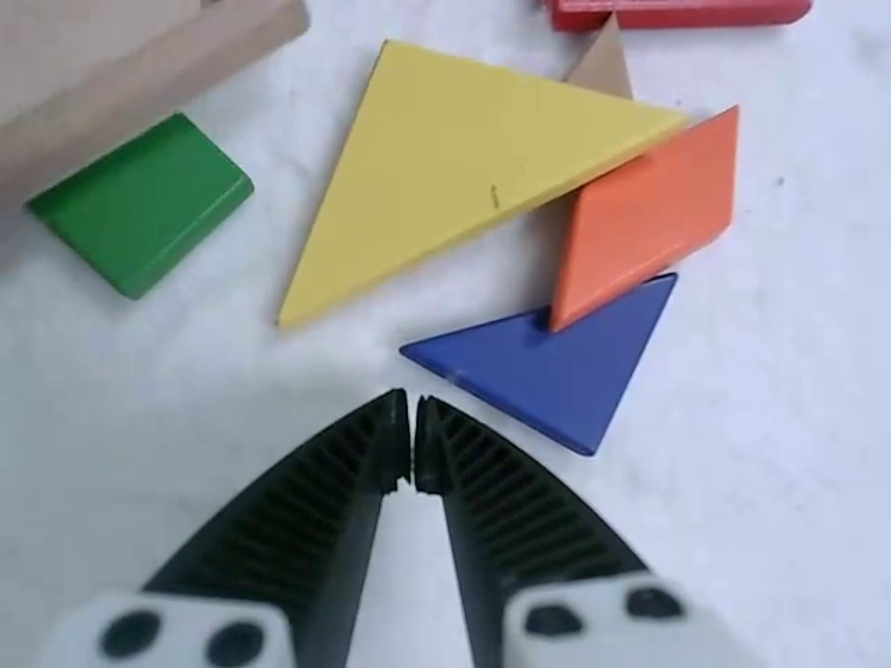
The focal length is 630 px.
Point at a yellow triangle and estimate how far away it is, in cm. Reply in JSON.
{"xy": [446, 166], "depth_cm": 13.8}
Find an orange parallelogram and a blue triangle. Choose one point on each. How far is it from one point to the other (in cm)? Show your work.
Orange parallelogram: pixel (648, 216), depth ≈ 14.2 cm
Blue triangle: pixel (552, 363), depth ≈ 14.0 cm
Offset in the image plane ≈ 3.9 cm
Depth offset = 14.2 - 14.0 = 0.2 cm
Total distance = √(offset in the image plane² + depth offset²) = √(3.9² + 0.2²) = 3.9 cm
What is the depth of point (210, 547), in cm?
8.8
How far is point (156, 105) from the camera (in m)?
0.127
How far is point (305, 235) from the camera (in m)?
0.144
